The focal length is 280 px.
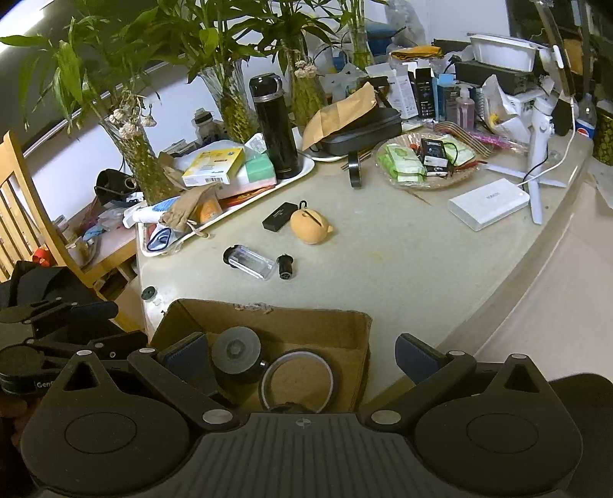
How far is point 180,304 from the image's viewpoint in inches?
13.01

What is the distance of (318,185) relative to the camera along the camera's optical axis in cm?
58.4

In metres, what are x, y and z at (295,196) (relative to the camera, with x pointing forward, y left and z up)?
(0.575, 0.014, 0.143)

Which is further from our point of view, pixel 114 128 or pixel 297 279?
pixel 114 128

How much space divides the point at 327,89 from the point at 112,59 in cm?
64.3

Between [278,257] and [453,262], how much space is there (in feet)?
0.833

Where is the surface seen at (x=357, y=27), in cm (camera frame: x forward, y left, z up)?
(63.5, -16.7, 72.7)

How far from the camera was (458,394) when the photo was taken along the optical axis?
0.067 meters

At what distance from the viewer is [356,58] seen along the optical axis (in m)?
0.721

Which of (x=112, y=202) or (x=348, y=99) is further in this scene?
(x=112, y=202)

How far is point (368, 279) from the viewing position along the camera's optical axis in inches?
15.23

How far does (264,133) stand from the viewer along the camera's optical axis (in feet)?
1.851

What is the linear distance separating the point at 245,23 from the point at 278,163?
0.376 m

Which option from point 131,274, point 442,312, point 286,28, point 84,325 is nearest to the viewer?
point 84,325

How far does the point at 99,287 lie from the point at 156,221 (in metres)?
0.524

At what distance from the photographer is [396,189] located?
518mm

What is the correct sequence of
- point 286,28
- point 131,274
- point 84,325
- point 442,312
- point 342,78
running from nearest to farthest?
1. point 84,325
2. point 442,312
3. point 286,28
4. point 342,78
5. point 131,274

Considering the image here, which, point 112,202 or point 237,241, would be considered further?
point 112,202

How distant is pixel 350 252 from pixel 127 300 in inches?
32.25

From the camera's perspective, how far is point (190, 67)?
0.511m

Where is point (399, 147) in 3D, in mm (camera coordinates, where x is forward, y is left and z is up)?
(528, -197, 242)

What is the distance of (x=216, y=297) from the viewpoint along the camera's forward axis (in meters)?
0.427

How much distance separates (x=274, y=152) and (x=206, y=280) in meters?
0.316
